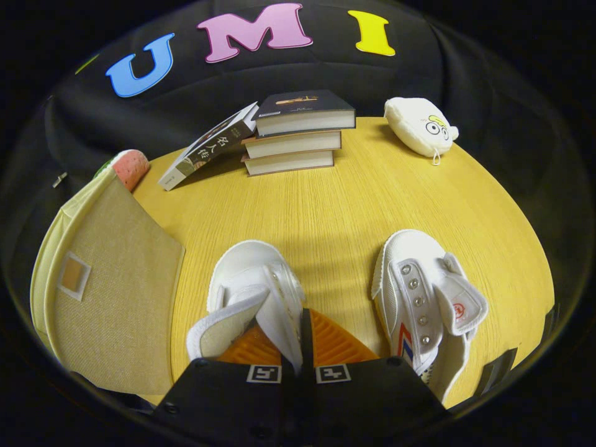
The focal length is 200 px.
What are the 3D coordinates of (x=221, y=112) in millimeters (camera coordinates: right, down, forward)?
(-259, -438, 566)

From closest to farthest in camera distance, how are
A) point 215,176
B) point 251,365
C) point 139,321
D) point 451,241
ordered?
point 251,365 → point 139,321 → point 451,241 → point 215,176

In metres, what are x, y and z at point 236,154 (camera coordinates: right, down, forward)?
(-0.150, -0.194, 0.460)

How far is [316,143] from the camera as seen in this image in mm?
319

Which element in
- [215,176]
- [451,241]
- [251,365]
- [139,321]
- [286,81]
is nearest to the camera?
[251,365]

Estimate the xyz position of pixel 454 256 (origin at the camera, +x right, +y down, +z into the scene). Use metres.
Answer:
(0.144, 0.033, 0.145)

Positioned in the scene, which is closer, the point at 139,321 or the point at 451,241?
the point at 139,321

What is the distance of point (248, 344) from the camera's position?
9.0cm

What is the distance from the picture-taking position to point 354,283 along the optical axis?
20.3 centimetres

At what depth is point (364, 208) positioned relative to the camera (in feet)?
0.894

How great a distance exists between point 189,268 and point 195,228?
8.4 centimetres

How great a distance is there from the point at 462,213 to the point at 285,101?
1.330ft

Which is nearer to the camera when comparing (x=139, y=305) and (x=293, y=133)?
(x=139, y=305)

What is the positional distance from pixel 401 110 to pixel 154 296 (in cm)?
53.3

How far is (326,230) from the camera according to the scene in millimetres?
260

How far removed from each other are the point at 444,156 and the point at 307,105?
0.311 meters

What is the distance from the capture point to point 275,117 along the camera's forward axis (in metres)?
0.279

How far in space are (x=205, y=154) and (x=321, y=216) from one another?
0.843ft

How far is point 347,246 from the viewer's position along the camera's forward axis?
238 mm

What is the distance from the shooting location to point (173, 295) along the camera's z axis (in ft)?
0.742

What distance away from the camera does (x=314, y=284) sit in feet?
0.695

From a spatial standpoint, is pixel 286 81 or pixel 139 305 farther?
pixel 286 81

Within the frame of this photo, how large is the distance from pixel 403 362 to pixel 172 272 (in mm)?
285
